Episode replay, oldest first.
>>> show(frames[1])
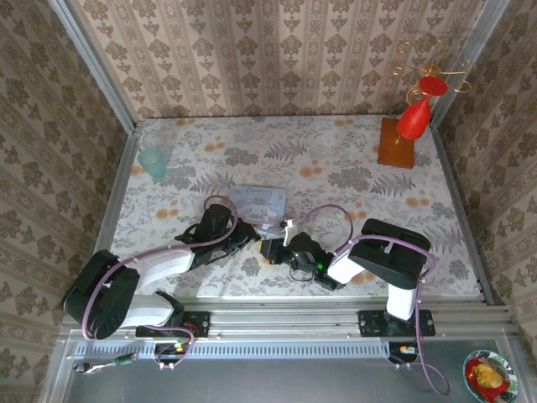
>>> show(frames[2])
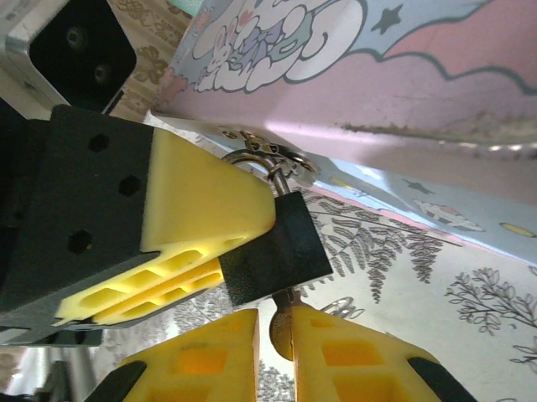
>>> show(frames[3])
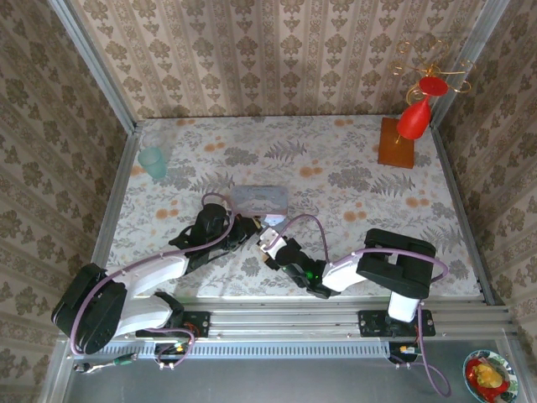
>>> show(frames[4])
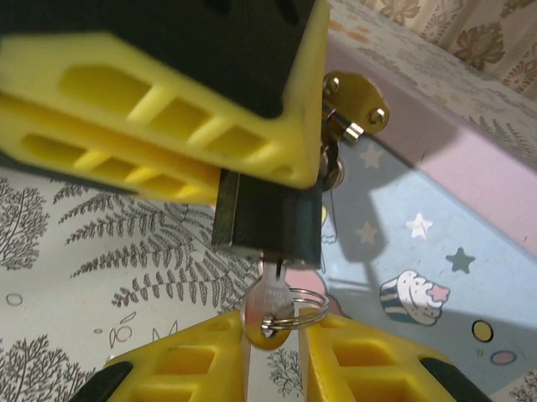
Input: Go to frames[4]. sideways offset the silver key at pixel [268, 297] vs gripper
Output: Left by 0.2 cm.
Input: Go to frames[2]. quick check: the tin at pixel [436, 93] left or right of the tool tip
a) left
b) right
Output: b) right
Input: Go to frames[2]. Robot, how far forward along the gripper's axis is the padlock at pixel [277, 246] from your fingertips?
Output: 1.2 cm.
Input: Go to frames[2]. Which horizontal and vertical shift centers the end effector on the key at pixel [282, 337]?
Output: Right by 0.2 cm, down by 0.5 cm.
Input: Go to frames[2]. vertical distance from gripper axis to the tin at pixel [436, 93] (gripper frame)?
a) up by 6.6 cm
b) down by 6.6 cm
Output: a) up by 6.6 cm
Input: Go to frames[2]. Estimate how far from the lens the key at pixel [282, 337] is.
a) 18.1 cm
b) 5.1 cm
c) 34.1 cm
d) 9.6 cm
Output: d) 9.6 cm
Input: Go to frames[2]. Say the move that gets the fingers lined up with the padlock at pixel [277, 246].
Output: Right by 0.1 cm, up by 1.9 cm.
